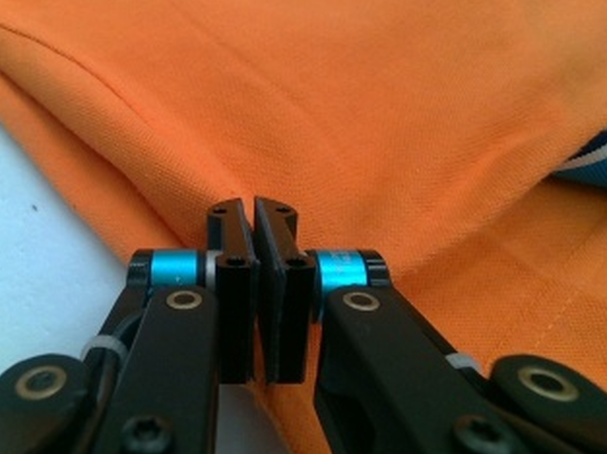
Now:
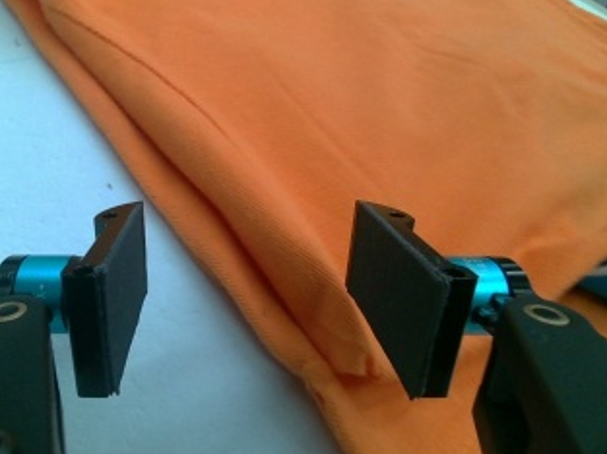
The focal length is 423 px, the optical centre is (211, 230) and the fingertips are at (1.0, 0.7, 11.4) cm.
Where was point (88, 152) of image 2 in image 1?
[10, 174]
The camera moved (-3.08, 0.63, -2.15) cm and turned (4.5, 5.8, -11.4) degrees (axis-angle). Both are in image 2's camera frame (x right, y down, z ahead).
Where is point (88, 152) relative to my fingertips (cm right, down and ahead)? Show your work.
In image 1: (10, 174)
Lens distortion: small
Without the rotation = (10, 174) rotated by (-4.5, -5.8, 11.4) degrees = (-30, 161)
Parallax in x = -30 − 88 = -118 px
Pixels from centre = -30 − 211 = -241 px
Depth = (focal length × move right − pixels from centre × move ahead) ÷ parallax = (423 × (-3.08) − (-241) × (-2.15)) ÷ (-118) = (-1302.84 − 518.15) ÷ (-118) = -1820.99 ÷ (-118) = 15.4 cm
Right of the camera = (x − centre x) × depth ÷ focal length = (88 − 211) × 15.4 ÷ 423 = -4.5 cm
Down from the camera = (y − centre y) × depth ÷ focal length = (152 − 230) × 15.4 ÷ 423 = -2.8 cm
Offset = (right, down, depth) − fingertips = (-4.5, -2.8, 15.4) − (1.0, 0.7, 11.4) = (-5.5, -3.5, 4.0) cm
Would closing now pinch that exact spot? no
